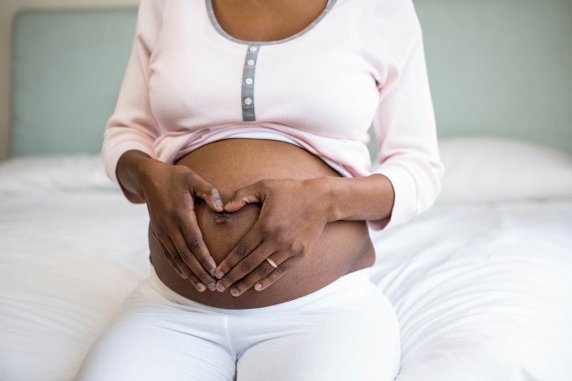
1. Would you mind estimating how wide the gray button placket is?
0.02 m.
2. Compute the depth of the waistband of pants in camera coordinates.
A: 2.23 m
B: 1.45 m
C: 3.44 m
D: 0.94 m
B: 1.45 m
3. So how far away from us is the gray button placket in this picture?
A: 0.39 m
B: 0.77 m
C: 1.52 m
C: 1.52 m
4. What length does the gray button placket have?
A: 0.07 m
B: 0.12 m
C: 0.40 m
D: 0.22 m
B: 0.12 m
